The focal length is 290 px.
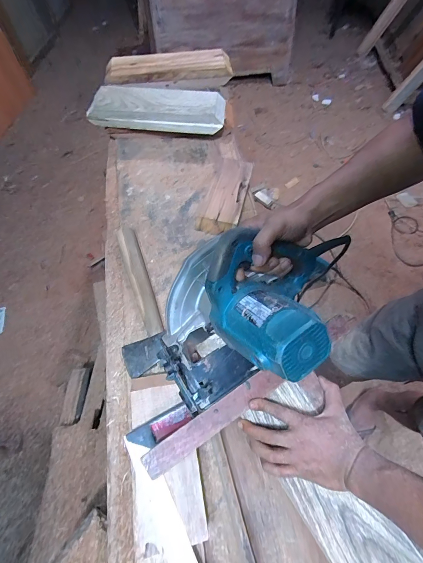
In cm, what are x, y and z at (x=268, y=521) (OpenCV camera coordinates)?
(8.5, 36.3, 46.4)

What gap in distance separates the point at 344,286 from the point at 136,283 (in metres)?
1.130

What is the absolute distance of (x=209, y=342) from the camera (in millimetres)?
504

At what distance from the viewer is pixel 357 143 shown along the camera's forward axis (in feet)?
7.303

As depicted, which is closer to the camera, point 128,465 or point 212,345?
point 212,345

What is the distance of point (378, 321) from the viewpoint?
2.134ft

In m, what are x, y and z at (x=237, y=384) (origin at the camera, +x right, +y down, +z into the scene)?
(0.039, 0.161, 0.477)

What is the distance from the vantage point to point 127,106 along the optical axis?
0.843 metres

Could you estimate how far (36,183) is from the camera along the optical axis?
6.882 ft

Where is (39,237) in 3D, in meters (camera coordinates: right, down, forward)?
(-1.071, -0.284, 1.796)

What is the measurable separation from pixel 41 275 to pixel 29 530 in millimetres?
1182

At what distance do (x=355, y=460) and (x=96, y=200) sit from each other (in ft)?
6.813

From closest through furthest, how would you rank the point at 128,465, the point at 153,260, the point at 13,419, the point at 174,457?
the point at 174,457
the point at 128,465
the point at 153,260
the point at 13,419

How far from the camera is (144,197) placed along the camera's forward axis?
0.822m

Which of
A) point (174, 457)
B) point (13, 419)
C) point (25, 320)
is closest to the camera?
point (174, 457)

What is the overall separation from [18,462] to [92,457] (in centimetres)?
63.7

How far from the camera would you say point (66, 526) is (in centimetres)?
83.9

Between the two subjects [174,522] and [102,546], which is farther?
[102,546]

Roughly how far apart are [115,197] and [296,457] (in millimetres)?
754

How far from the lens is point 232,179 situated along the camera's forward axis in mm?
836

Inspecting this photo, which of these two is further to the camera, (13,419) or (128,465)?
(13,419)

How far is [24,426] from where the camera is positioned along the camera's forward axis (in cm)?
137.8

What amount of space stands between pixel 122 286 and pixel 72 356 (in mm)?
962
